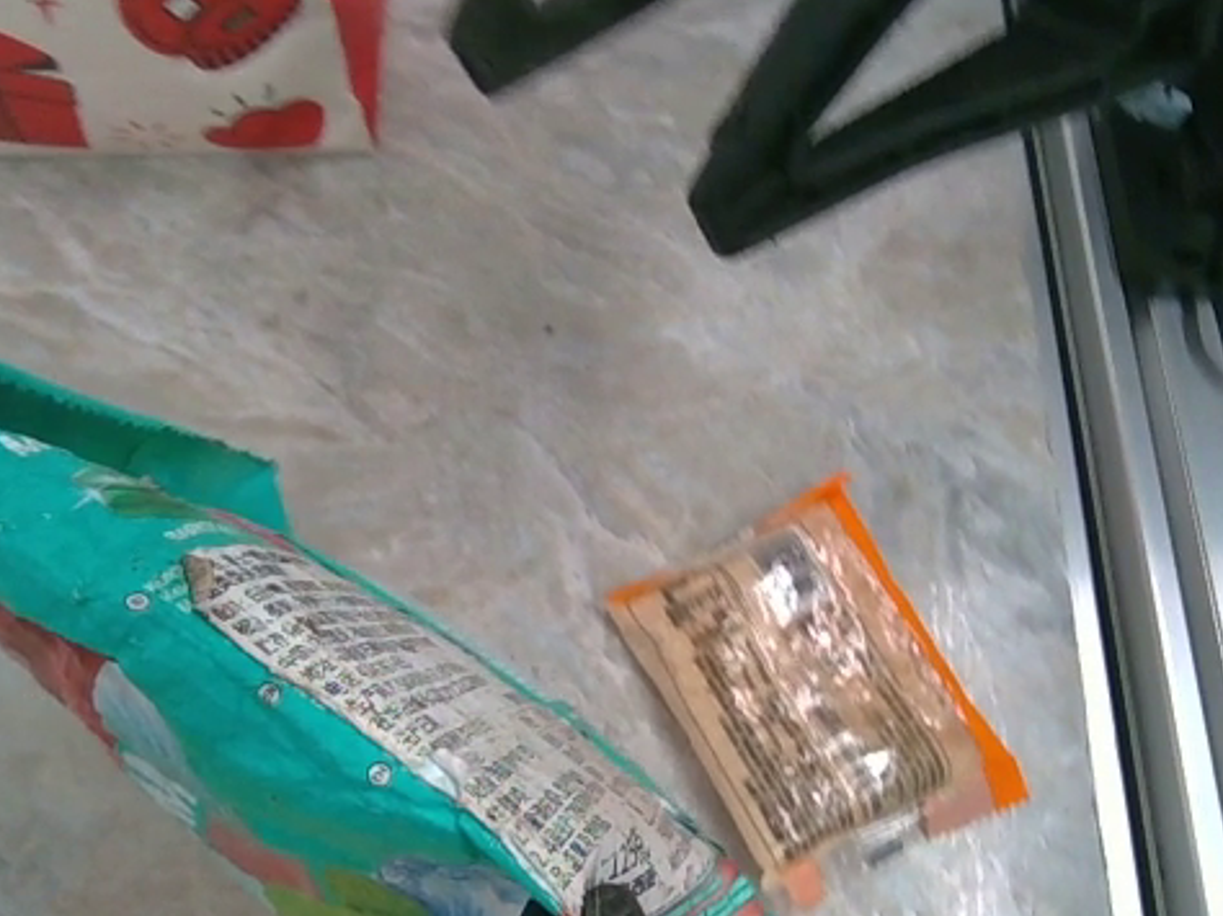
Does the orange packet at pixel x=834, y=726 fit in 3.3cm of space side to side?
No
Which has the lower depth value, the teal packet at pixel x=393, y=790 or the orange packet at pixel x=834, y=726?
teal packet
